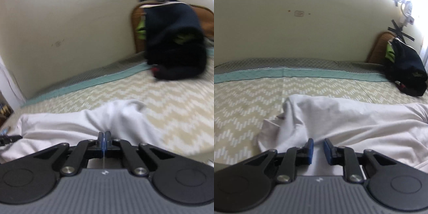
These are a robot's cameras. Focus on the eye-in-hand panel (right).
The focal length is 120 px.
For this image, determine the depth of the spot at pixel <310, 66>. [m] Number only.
0.422
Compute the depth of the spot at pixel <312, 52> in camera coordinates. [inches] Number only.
18.5
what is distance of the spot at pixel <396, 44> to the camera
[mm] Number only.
396
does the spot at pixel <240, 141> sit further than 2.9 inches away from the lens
yes
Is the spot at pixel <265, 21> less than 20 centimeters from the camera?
no
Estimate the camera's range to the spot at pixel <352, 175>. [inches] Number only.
2.3
